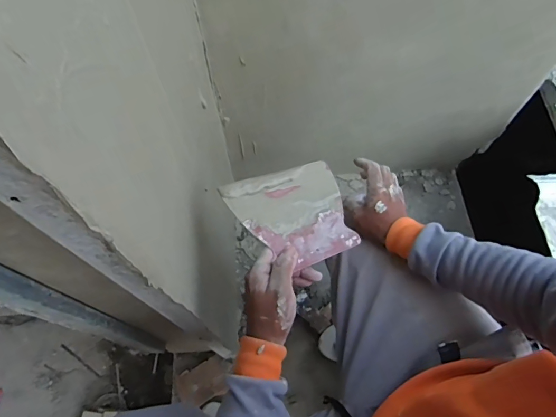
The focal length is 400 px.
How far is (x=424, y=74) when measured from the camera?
2.720 feet

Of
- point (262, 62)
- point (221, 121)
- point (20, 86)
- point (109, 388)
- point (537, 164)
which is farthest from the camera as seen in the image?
point (109, 388)

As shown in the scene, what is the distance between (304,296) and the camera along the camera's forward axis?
105.8 cm

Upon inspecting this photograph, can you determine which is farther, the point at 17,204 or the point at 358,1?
the point at 358,1

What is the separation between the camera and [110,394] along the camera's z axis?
1.254 meters

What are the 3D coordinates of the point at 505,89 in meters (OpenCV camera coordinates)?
(0.524, -0.273, 0.903)

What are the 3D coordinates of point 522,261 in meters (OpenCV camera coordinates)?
(0.282, 0.060, 0.452)

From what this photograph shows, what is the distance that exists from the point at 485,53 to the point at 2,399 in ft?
5.411

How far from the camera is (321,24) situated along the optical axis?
0.710 m

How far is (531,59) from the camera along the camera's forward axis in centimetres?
81.0

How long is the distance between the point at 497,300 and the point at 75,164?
46.8cm

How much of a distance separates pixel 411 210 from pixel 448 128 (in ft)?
0.909

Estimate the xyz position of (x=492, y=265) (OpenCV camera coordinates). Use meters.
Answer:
(0.256, 0.068, 0.469)

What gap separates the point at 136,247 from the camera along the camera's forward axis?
29.0cm

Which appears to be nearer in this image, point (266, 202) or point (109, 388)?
point (266, 202)

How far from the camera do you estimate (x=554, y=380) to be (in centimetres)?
25.3

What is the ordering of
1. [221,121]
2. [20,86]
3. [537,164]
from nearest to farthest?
[20,86] → [221,121] → [537,164]

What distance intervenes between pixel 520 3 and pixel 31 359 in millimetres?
1615

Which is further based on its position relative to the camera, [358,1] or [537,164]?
[537,164]

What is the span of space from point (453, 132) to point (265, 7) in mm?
611

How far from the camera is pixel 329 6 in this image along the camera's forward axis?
2.222 ft

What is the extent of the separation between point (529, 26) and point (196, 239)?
0.730m

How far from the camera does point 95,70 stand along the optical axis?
0.773 feet
